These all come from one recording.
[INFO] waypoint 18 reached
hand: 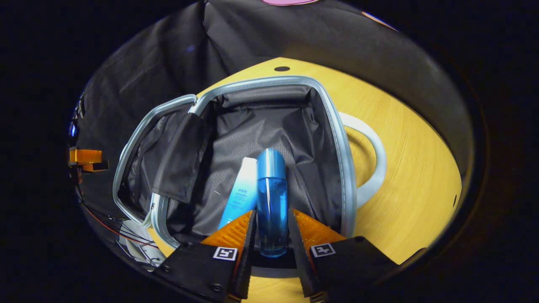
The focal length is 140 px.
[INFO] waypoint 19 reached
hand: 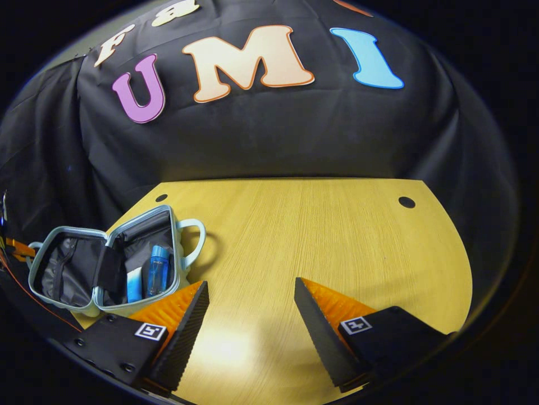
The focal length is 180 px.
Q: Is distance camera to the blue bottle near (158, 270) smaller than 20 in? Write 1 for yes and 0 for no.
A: 1
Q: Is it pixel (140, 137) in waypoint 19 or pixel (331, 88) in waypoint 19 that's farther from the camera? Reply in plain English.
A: Comparing how far pixel (140, 137) in waypoint 19 and pixel (331, 88) in waypoint 19 are from the camera, the farther is pixel (140, 137) in waypoint 19.
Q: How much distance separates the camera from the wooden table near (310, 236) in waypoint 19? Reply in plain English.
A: Along the camera's viewing axis, the wooden table near (310, 236) in waypoint 19 is 16.4 in out.
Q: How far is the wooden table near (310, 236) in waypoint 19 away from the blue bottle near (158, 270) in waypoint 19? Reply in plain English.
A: The direct distance between the wooden table near (310, 236) in waypoint 19 and the blue bottle near (158, 270) in waypoint 19 works out to 14.3 in.
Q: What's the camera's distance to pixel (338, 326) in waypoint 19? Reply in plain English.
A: The picture puts pixel (338, 326) in waypoint 19 at a depth of 2.8 in.
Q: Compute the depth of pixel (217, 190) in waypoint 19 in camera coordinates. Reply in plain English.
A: Pixel (217, 190) in waypoint 19 lies at roughly 25.2 in from the camera.
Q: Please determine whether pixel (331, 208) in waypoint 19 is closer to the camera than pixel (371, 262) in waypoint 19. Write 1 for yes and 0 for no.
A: 0
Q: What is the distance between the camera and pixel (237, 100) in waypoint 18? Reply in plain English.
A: Pixel (237, 100) in waypoint 18 has a depth from the camera of 10.1 in.
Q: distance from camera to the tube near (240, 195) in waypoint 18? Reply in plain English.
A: The tube near (240, 195) in waypoint 18 has a depth from the camera of 6.1 in.
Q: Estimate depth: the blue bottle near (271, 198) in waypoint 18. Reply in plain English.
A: The blue bottle near (271, 198) in waypoint 18 appears at a camera distance of 5.0 in.
